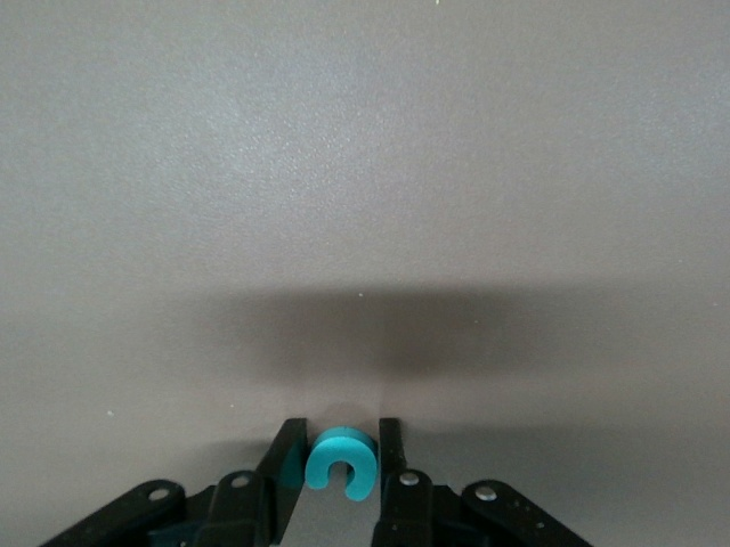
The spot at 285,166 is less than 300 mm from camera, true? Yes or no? Yes
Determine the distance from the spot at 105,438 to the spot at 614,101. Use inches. 8.2
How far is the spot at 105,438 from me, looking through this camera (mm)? 153
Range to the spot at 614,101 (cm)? 14.6
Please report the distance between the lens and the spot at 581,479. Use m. 0.161
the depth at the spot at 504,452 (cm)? 15.9
